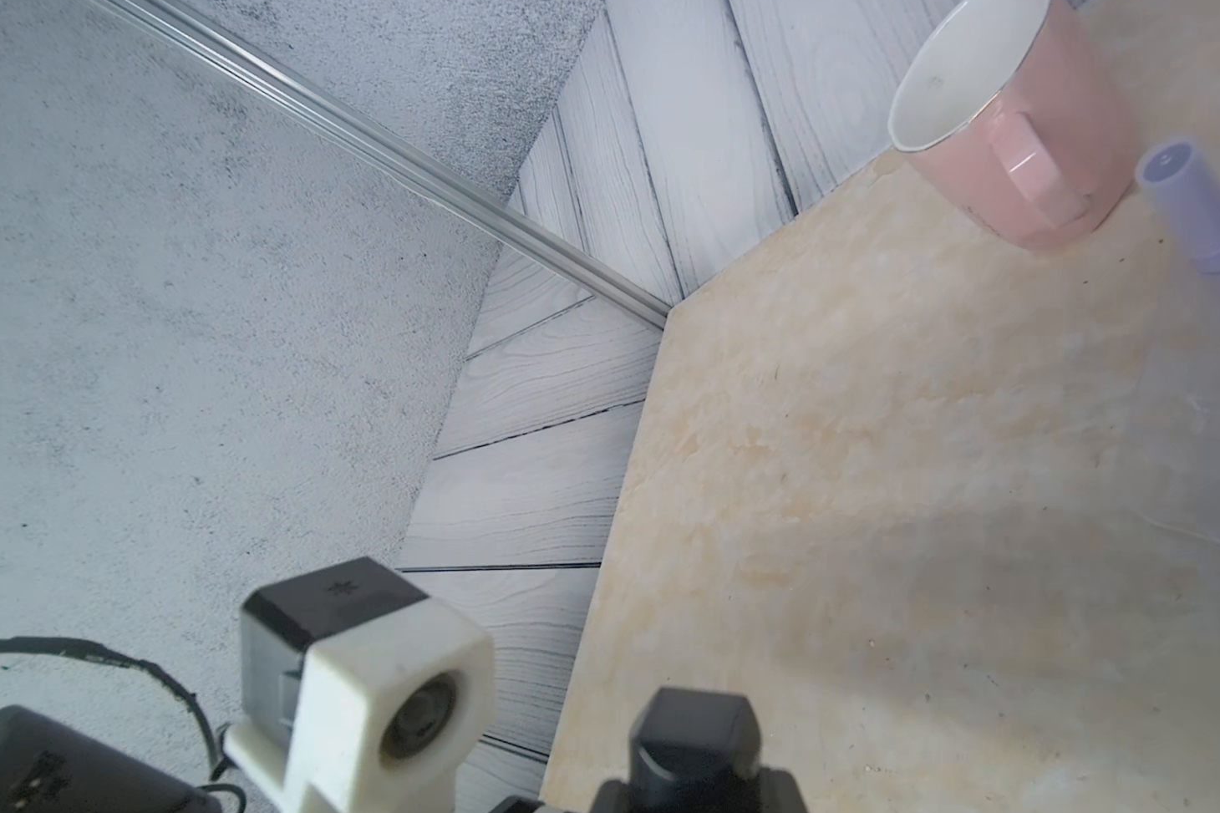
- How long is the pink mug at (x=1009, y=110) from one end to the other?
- 12 cm
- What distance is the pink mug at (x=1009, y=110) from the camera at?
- 25 cm
